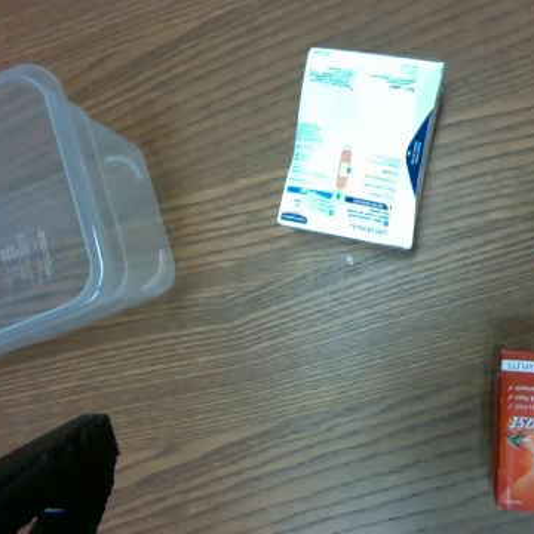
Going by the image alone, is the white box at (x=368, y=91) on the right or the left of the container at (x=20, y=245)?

Right

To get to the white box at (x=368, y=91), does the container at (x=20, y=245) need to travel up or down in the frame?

Up

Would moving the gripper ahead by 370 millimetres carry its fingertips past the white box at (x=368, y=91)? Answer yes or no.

Yes

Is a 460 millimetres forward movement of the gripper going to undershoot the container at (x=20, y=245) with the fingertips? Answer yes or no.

No

